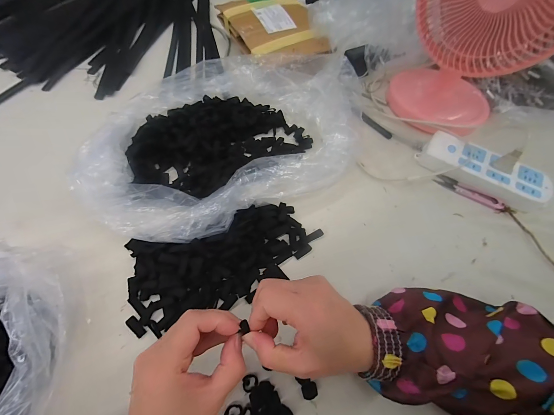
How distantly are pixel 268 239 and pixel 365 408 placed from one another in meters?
0.207

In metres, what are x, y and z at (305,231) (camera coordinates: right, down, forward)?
(0.041, 0.034, 0.350)

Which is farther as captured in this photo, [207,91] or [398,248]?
[207,91]

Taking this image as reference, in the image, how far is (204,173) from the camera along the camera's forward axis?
1.197ft

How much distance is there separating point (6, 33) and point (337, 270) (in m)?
0.889

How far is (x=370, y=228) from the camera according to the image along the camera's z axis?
1.173 feet

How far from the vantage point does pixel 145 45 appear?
57.4 cm

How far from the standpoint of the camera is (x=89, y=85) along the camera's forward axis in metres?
0.495

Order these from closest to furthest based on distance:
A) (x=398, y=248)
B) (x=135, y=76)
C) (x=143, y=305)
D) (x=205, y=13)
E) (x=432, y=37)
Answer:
(x=143, y=305), (x=398, y=248), (x=432, y=37), (x=135, y=76), (x=205, y=13)

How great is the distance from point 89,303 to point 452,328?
1.230 feet

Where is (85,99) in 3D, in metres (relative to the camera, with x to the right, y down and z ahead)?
(-0.372, -0.211, 0.477)

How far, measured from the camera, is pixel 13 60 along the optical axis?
51.7 cm

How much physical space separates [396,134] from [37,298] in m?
0.560

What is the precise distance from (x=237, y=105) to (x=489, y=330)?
1.470ft

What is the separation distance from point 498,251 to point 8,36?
1048 mm

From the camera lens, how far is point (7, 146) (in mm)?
439

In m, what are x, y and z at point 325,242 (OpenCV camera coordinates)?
(0.069, 0.049, 0.346)

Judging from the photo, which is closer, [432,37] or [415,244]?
[415,244]

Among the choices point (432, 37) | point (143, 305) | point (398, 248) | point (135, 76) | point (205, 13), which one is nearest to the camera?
point (143, 305)

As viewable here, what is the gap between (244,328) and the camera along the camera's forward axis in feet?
0.658

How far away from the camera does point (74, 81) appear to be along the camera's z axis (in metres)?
0.499

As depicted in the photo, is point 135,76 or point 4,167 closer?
point 4,167

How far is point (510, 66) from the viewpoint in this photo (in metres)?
0.353
